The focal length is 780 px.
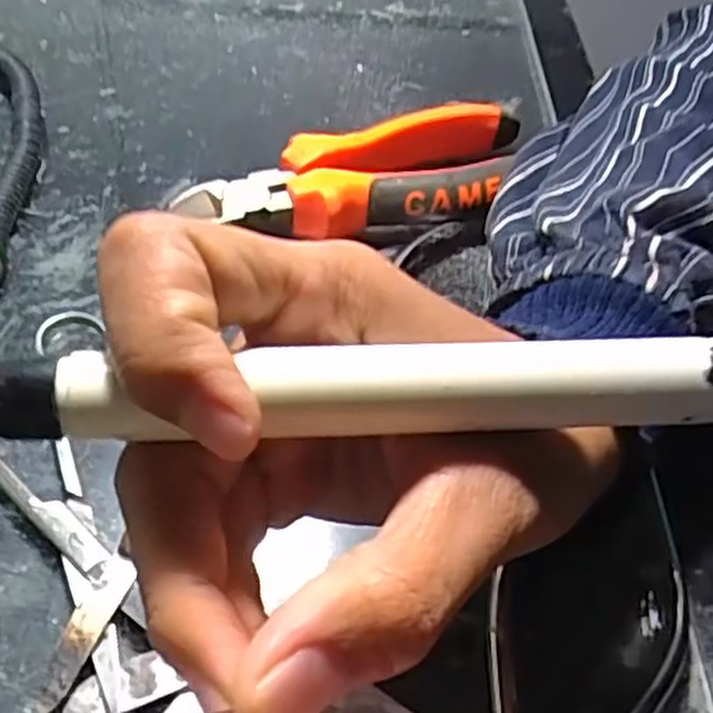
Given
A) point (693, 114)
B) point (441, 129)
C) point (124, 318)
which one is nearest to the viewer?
point (124, 318)

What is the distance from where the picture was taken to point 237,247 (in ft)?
0.421

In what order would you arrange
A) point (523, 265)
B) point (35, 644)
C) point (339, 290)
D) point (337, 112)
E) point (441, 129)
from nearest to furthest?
point (339, 290)
point (35, 644)
point (523, 265)
point (441, 129)
point (337, 112)

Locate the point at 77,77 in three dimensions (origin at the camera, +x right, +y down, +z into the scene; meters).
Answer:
(-0.133, -0.132, 0.368)

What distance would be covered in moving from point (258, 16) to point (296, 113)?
0.097 metres

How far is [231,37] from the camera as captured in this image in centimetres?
40.7

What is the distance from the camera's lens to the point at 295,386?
127mm

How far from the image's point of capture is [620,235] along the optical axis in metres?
0.215

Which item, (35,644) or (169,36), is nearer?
(35,644)

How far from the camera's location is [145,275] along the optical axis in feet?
0.382

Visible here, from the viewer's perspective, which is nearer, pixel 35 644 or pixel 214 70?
pixel 35 644

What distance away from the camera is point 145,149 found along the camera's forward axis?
336 mm

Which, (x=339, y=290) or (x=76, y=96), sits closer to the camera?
(x=339, y=290)

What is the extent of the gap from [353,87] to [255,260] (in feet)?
0.918

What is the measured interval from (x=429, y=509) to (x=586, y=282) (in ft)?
0.321

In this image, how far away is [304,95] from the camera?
14.67 inches

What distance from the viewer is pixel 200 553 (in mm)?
122

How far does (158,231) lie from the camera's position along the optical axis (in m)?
0.122

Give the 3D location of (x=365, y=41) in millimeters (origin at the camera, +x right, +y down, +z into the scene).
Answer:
(4, -165, 421)

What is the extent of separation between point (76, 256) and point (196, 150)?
3.17 inches

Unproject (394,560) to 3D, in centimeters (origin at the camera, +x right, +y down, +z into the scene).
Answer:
(0.6, 3.1, 11.8)

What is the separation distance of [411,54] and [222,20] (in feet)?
0.334

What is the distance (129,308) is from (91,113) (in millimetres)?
269
